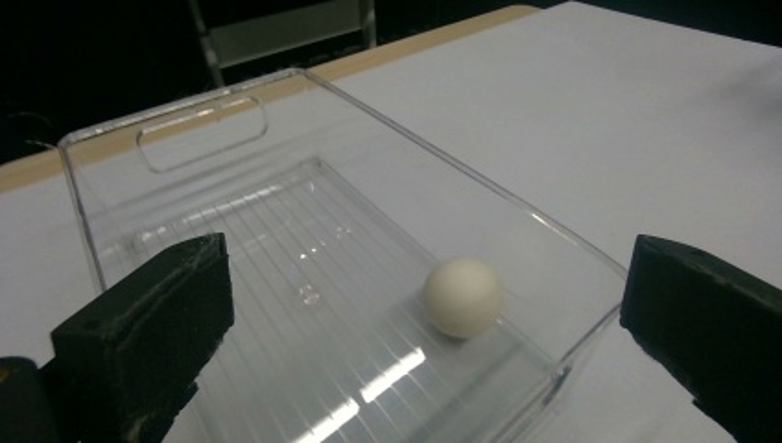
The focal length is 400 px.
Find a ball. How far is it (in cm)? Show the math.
Location: (463, 298)
Opposite edges: (426, 316), (499, 279)
Apparent size = √((499 - 426)² + (316 - 279)²) = 82 px
Actual size ≈ 4.0 cm
Distance from the camera = focal length × actual size / apparent size = 400 × 4.0 / 82 = 19.5 cm
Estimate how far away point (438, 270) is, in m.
0.203
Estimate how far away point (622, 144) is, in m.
0.352
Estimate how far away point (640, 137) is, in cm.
36.0
